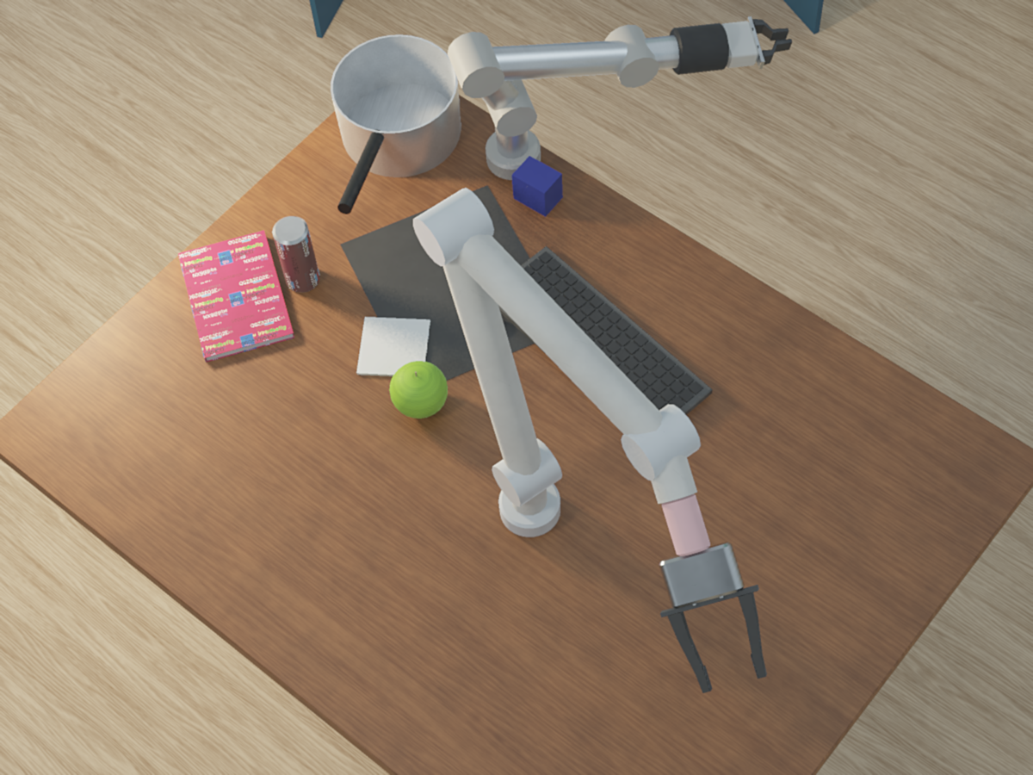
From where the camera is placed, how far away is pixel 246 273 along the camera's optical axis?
2750 mm

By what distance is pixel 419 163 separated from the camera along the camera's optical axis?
111.33 inches

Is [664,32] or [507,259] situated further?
[664,32]

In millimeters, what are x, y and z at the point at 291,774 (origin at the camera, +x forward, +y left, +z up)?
(3241, 409, -703)

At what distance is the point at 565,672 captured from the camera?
2406mm

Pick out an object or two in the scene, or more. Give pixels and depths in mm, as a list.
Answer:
- can [296, 254]: 2653 mm
- block [537, 186]: 2752 mm

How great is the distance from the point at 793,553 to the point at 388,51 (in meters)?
1.051

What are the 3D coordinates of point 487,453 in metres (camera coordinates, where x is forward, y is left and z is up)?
(2.584, 0.042, -0.095)

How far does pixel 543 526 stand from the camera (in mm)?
2490

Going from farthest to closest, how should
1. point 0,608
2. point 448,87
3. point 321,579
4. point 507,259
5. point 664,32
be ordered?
point 664,32 → point 0,608 → point 448,87 → point 321,579 → point 507,259

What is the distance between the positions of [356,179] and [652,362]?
0.522m

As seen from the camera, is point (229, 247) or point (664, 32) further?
point (664, 32)

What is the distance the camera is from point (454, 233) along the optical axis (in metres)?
2.073

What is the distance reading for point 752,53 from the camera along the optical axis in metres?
2.788

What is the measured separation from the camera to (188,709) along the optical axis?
331.4 centimetres

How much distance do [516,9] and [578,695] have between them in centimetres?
220.3

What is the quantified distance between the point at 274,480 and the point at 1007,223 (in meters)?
1.911

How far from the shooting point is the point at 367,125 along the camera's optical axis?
290.2 cm
